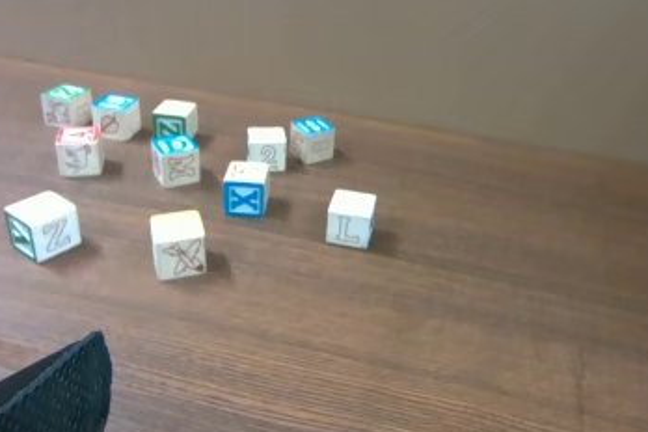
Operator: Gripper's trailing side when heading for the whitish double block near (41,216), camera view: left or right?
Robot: right
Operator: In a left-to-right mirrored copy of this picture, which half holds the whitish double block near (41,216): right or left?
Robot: right
